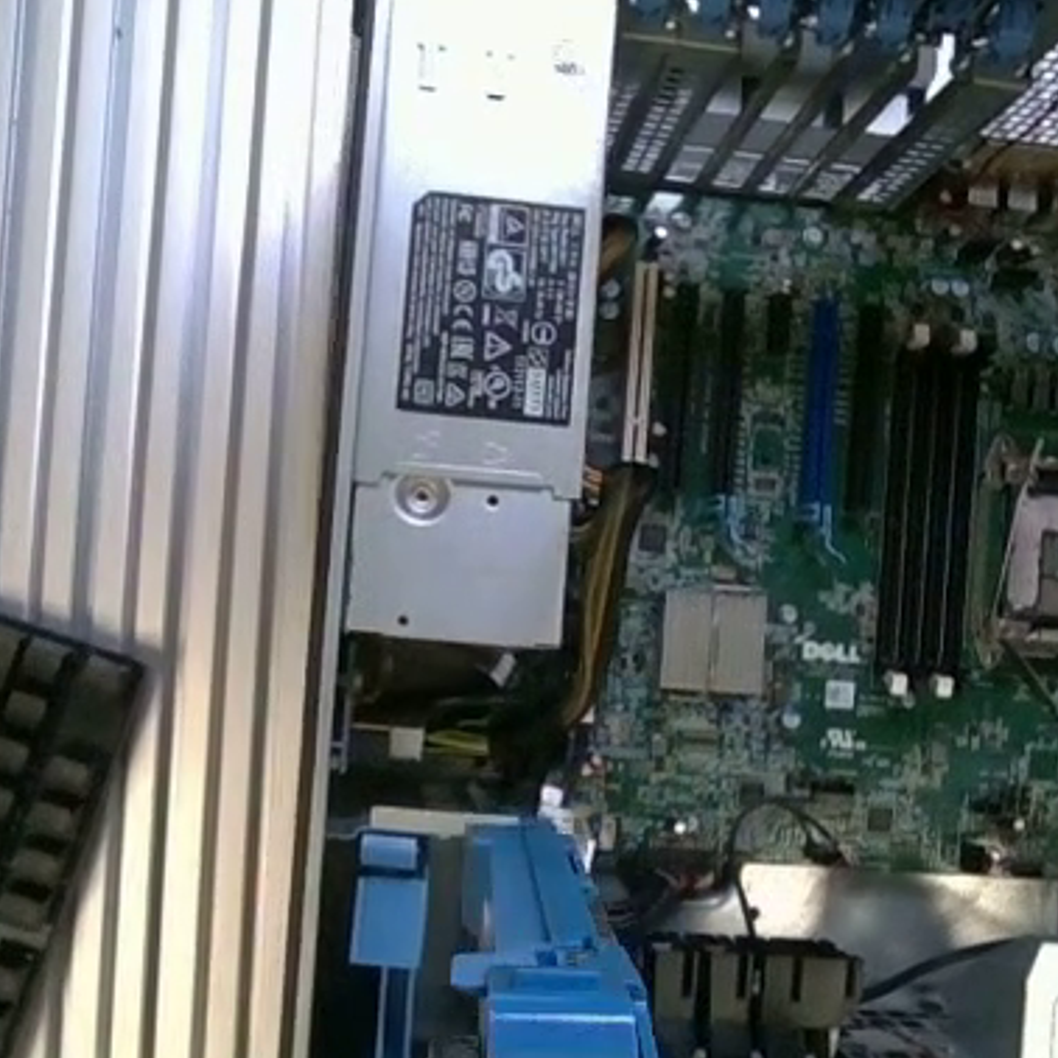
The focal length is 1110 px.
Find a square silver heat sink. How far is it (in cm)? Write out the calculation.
Pixel: (712, 642)
Opposite edges: (712, 586), (712, 692)
Apparent span = 692 − 586 = 106 px
Physical span ≈ 4.5 cm
Depth = focal length × physical span / apparent span = 1110 × 4.5 / 106 = 47.1 cm
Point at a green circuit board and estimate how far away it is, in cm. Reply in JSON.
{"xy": [894, 522], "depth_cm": 47.7}
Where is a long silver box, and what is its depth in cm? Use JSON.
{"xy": [468, 354], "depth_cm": 31.6}
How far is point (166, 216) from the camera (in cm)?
47.2
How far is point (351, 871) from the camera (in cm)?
33.2
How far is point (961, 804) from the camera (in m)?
0.481
